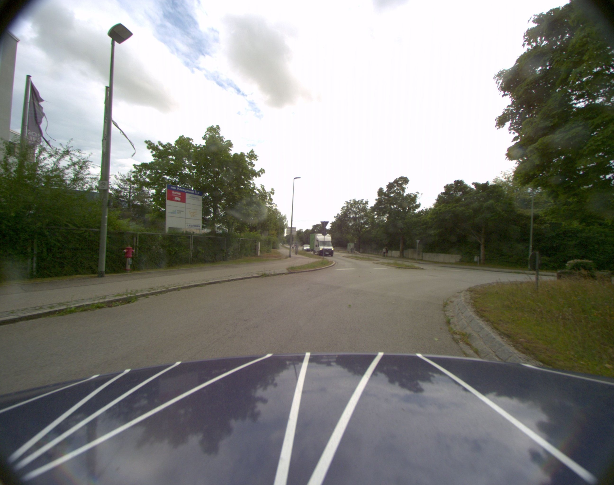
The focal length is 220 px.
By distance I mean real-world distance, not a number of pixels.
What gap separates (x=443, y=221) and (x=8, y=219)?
3127cm

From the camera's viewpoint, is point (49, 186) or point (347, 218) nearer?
point (49, 186)

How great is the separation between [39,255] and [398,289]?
12.3 meters

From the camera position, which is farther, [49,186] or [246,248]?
[246,248]

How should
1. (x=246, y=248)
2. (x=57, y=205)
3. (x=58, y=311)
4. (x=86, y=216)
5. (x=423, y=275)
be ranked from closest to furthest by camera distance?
(x=58, y=311)
(x=57, y=205)
(x=86, y=216)
(x=423, y=275)
(x=246, y=248)

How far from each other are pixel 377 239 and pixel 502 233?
24.9 meters

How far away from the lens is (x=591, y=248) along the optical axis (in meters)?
18.3

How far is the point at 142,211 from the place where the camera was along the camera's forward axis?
33672 millimetres

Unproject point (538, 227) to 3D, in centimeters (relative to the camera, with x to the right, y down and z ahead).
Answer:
(2258, -170, 2119)

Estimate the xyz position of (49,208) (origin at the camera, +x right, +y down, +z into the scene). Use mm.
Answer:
(-8107, -1139, 6759)

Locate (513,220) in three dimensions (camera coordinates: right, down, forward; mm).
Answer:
(23512, -2794, 24703)

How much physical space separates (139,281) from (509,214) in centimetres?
2946

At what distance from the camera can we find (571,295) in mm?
5523

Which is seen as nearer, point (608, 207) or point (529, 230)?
point (608, 207)

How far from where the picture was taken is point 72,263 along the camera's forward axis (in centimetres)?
759

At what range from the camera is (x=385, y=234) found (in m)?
42.8

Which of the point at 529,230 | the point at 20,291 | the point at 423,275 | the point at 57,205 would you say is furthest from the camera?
the point at 529,230

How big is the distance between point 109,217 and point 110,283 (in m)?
3.16

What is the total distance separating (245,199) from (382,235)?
35.0 m

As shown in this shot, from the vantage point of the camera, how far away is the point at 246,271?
11362 mm

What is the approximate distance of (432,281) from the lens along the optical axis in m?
11.0

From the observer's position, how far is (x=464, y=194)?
76.5ft

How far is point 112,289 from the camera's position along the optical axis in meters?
6.47
